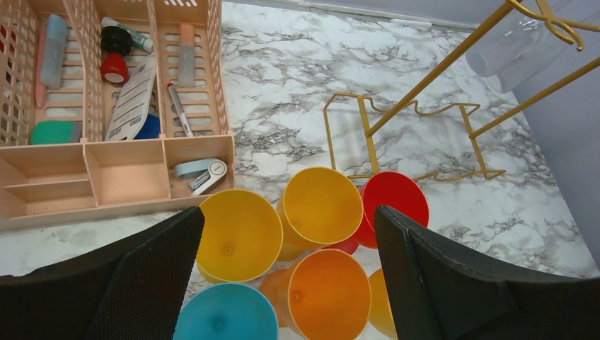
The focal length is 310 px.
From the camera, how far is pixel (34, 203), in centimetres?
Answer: 36.3 cm from the camera.
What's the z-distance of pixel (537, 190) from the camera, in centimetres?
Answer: About 65.8 cm from the camera.
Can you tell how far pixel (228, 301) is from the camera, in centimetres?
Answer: Roughly 29.7 cm from the viewpoint.
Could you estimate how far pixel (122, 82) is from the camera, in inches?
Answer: Looks like 17.8 in.
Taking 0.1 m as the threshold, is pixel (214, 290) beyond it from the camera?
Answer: Yes
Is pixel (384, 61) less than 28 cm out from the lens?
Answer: No
